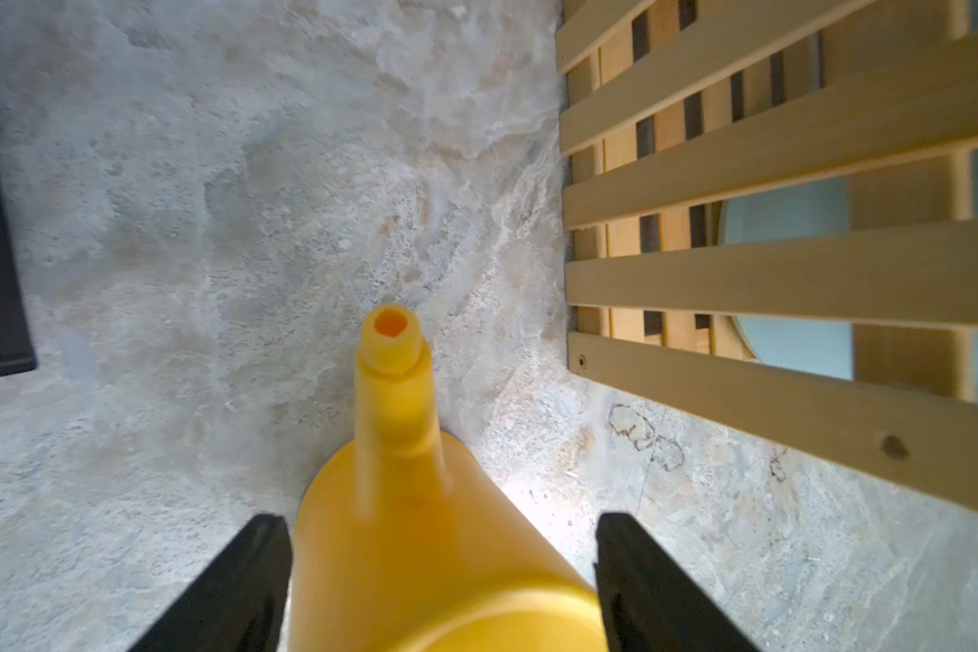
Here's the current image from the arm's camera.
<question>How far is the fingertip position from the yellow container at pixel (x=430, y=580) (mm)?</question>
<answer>It's 17 millimeters.</answer>
